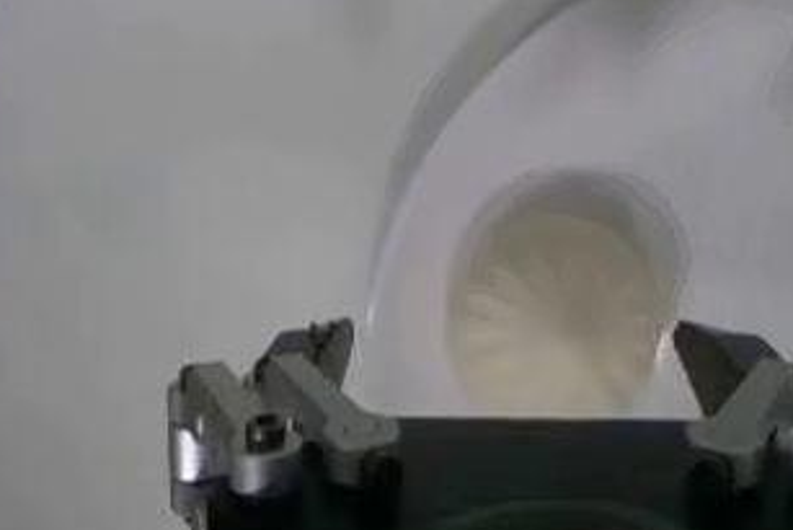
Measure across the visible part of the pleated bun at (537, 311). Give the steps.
Real span ~ 7.4 cm
Edges: (451, 306), (657, 320)
Span in pixels = sqrt((657 - 451)**2 + (320 - 306)**2) = 206 px
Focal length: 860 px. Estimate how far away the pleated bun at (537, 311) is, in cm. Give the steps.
Depth = focal length * real span / span in pixels = 860 * 7.4 / 206 = 30.9 cm
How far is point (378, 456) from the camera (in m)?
0.149
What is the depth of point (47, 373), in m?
0.343
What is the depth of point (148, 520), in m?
0.341
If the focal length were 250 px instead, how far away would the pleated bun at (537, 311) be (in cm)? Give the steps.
Depth = focal length * real span / span in pixels = 250 * 7.4 / 206 = 9.0 cm
